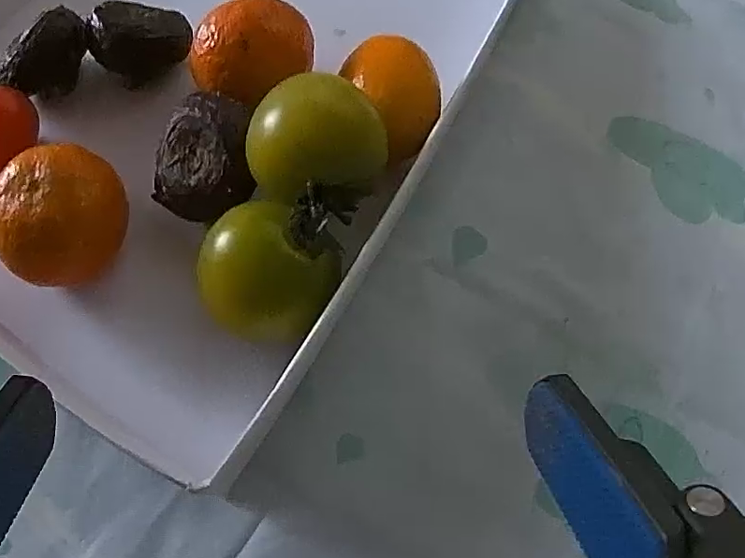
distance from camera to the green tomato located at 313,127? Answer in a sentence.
The range from the camera to the green tomato located at 313,127 is 13.7 centimetres.
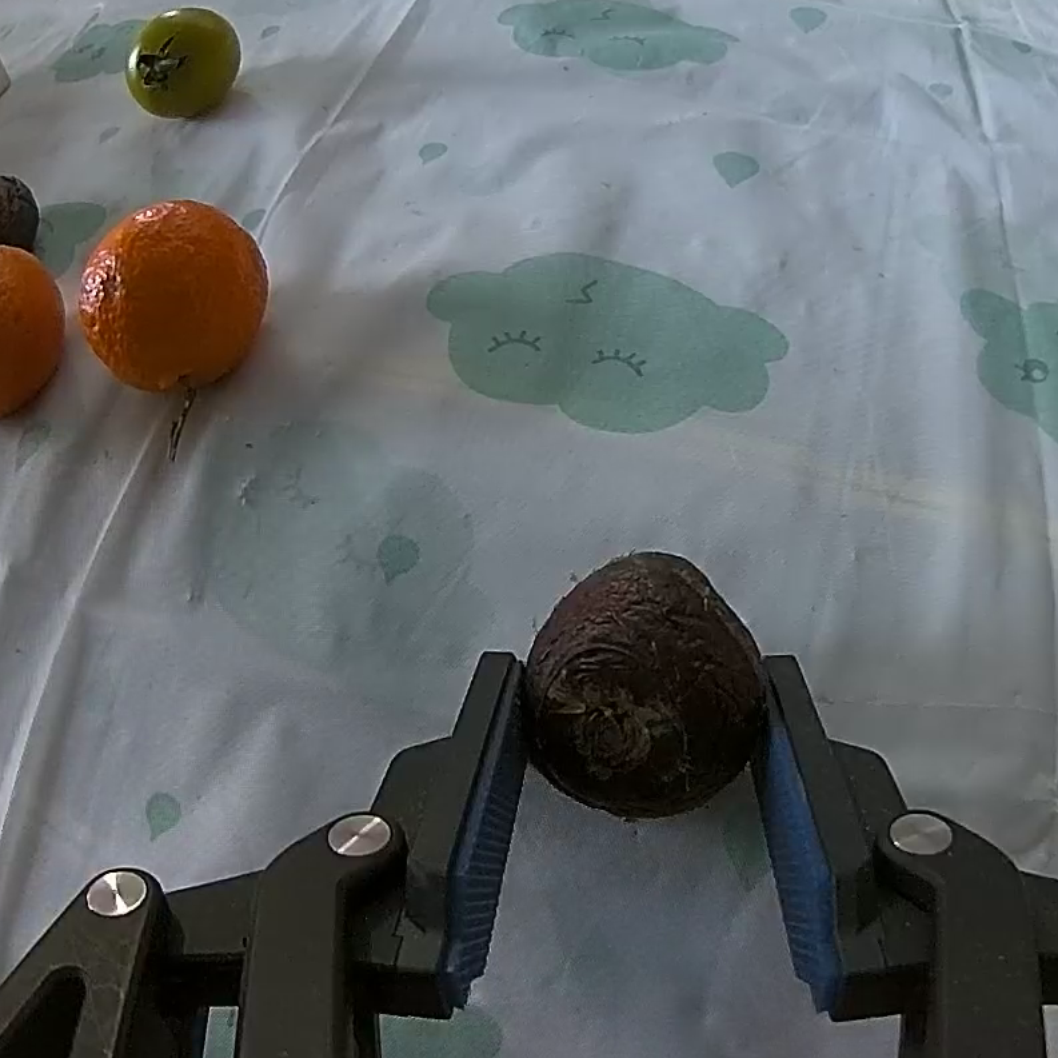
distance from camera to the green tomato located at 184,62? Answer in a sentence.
The range from the camera to the green tomato located at 184,62 is 19.3 centimetres.
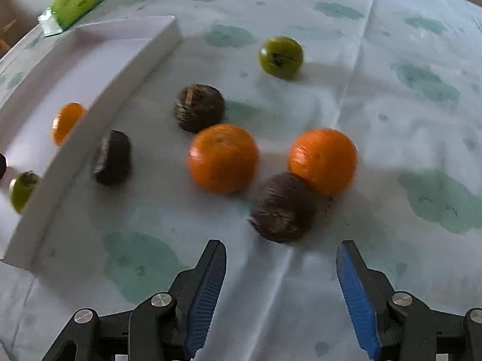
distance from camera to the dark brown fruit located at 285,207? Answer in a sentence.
The range from the camera to the dark brown fruit located at 285,207 is 13.8 centimetres.
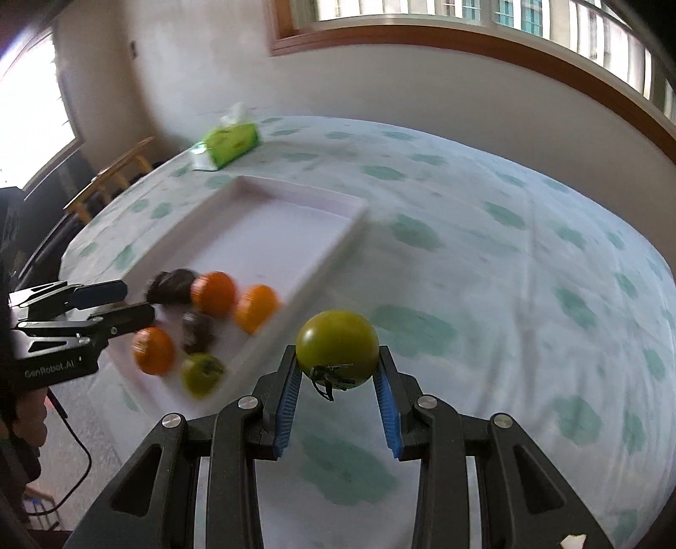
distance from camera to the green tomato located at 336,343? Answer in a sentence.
The range from the camera to the green tomato located at 336,343 is 10.1 centimetres.
